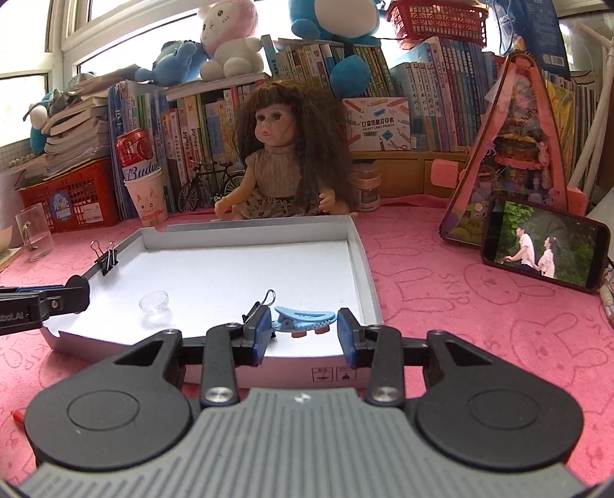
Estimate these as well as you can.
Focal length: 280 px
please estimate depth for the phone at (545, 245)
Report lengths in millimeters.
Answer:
233
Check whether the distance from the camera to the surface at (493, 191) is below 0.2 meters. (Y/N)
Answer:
N
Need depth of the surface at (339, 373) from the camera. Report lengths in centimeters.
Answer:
15.6
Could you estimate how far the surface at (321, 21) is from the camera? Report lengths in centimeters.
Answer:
42.3
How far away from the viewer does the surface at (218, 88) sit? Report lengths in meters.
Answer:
0.469
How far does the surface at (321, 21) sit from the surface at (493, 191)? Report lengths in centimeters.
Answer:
43.2
